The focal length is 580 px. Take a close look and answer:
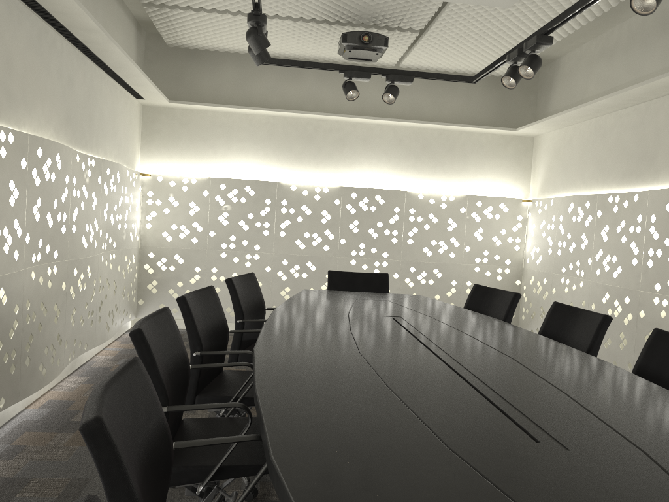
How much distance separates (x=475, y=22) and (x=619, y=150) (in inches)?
55.4

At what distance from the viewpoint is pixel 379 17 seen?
13.0 feet

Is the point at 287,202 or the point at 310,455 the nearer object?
the point at 310,455

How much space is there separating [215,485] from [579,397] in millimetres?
1097

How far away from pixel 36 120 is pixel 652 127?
375 centimetres

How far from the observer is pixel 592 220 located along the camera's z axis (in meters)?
4.37

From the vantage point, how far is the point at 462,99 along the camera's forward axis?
5533 millimetres

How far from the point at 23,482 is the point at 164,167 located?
11.4ft

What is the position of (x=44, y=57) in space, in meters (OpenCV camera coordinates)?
(-1.53, -1.01, 3.04)

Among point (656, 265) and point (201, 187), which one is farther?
point (201, 187)

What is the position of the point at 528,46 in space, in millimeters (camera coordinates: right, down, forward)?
(987, -1040, 2942)

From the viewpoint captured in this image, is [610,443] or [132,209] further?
[132,209]

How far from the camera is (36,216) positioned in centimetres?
306

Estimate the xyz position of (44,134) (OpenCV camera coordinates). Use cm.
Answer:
(-155, -62, 311)

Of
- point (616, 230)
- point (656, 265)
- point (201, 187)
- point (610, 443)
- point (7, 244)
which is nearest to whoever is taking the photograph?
point (610, 443)

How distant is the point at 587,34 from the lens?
15.0 feet

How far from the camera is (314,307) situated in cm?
284

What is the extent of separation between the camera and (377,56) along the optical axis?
161 inches

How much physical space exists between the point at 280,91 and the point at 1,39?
2995 mm

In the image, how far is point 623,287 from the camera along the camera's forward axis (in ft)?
12.8

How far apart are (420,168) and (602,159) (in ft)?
5.42

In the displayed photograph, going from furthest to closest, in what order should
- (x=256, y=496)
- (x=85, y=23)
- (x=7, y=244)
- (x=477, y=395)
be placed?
(x=85, y=23) → (x=7, y=244) → (x=256, y=496) → (x=477, y=395)

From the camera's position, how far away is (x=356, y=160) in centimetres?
546
